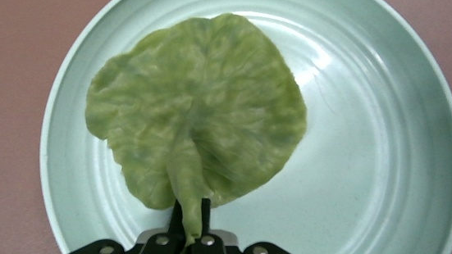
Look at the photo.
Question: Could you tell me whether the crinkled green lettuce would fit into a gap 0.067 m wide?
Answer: nope

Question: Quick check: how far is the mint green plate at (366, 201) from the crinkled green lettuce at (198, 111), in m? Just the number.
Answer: 0.095

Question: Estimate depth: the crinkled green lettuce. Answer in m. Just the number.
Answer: 0.160

